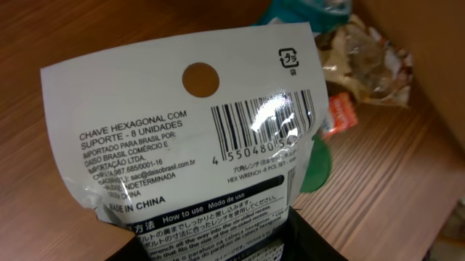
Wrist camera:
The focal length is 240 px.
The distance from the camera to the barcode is 6.7 cm.
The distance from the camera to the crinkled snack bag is 37.4 cm.
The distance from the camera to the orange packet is 33.9 cm.
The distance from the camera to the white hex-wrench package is 6.2 cm.
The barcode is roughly 1.3 cm across.
